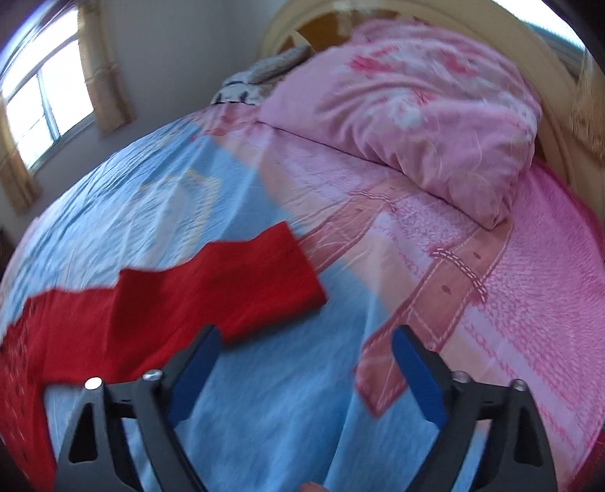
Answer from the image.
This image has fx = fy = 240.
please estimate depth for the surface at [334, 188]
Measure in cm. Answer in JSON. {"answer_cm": 25.2}
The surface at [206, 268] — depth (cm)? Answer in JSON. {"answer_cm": 17.7}
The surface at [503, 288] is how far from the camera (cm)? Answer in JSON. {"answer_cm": 13.3}
